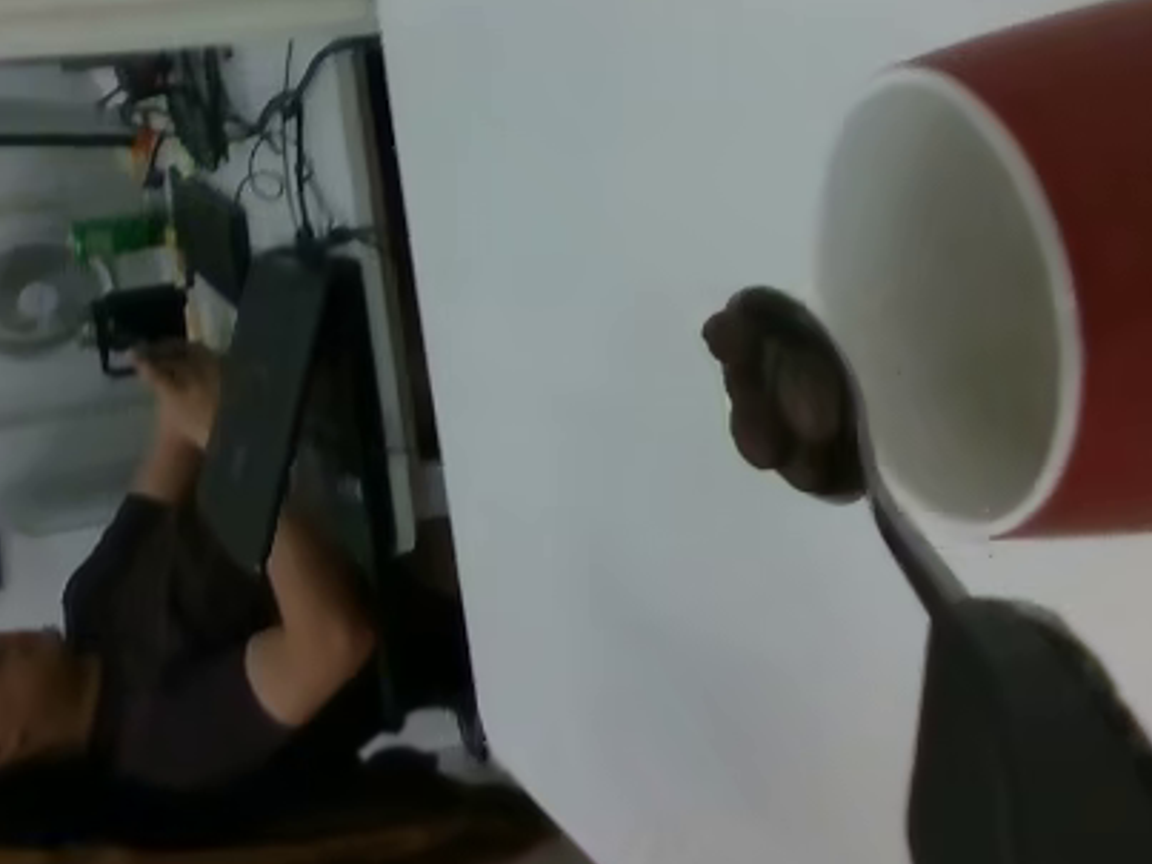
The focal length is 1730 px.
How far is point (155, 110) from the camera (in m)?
2.027
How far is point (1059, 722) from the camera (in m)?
0.105
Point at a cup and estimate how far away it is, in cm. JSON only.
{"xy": [1084, 264], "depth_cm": 24.3}
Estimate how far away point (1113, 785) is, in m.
0.098
